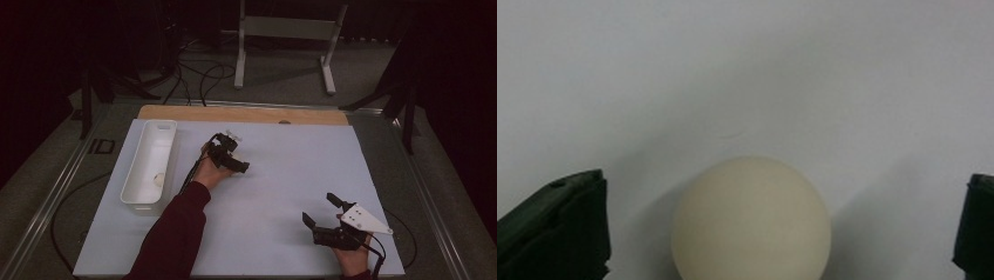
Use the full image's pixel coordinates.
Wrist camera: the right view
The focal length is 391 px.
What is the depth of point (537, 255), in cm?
6.6
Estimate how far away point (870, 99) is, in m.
0.139
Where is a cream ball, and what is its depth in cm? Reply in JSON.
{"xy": [752, 234], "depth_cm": 8.4}
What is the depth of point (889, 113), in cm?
13.7
